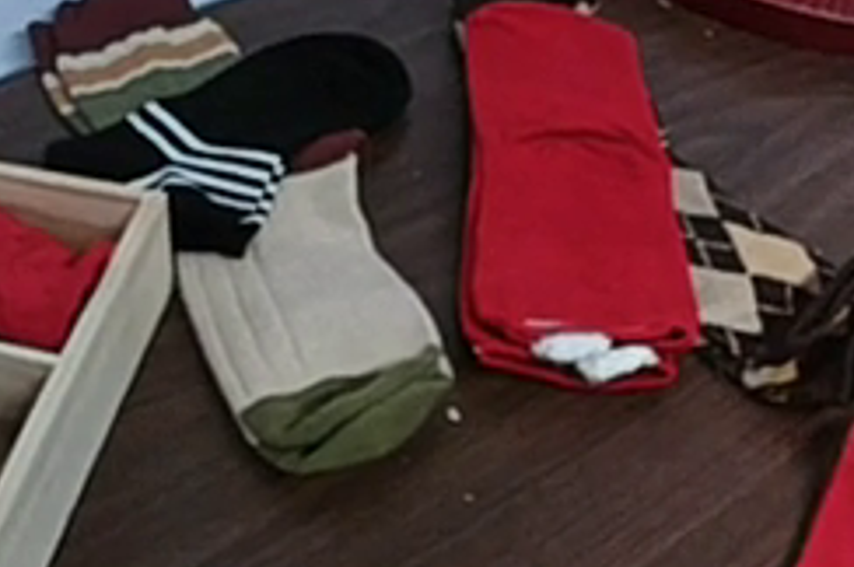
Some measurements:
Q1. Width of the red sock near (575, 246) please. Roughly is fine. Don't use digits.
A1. eight centimetres

